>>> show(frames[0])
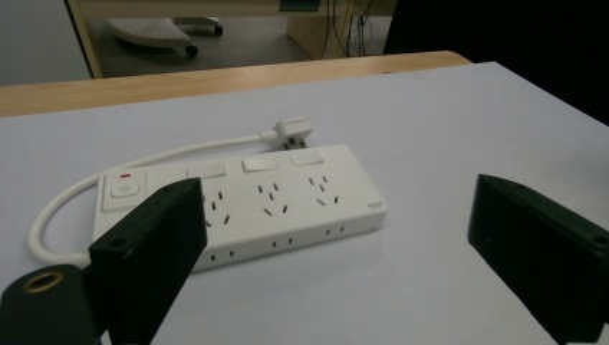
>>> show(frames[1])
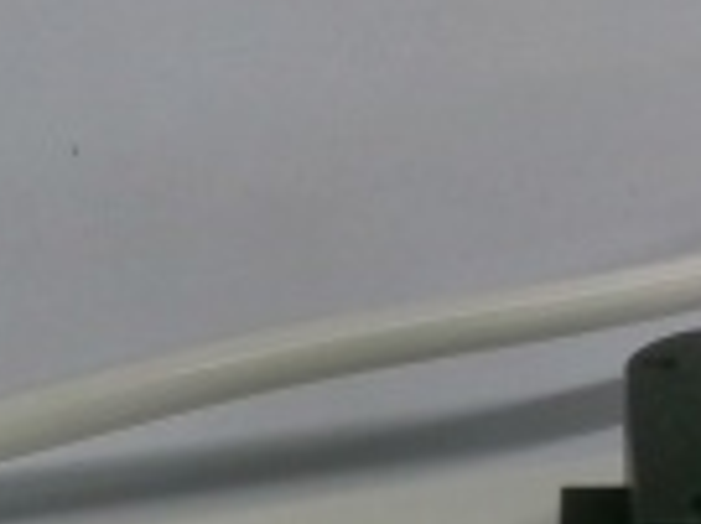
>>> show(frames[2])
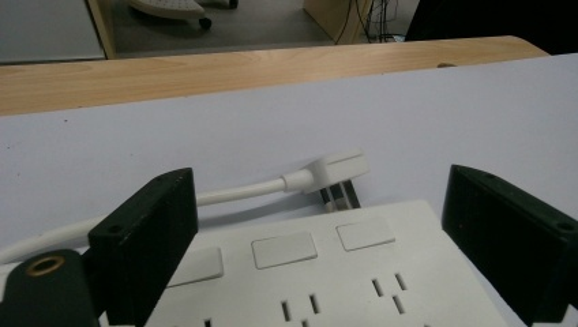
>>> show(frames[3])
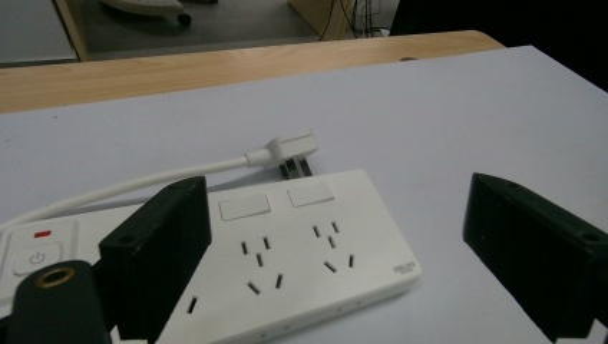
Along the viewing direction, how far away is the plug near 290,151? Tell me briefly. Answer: Roughly 219 millimetres.
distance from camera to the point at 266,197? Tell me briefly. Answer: About 197 millimetres from the camera.
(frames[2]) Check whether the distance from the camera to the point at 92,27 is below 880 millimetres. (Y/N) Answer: N.
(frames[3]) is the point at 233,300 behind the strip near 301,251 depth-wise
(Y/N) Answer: N.
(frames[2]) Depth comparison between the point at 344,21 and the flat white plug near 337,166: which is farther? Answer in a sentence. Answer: It would be the point at 344,21.
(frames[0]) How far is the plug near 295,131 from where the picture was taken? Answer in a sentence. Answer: It's about 300 millimetres away.
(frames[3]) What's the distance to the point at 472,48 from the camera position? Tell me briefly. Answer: Estimated at 539 millimetres.
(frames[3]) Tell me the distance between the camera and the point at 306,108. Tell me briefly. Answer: Looks like 307 millimetres.
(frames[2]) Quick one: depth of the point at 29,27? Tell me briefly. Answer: About 1038 millimetres.
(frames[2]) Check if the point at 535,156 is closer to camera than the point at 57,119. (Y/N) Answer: N.
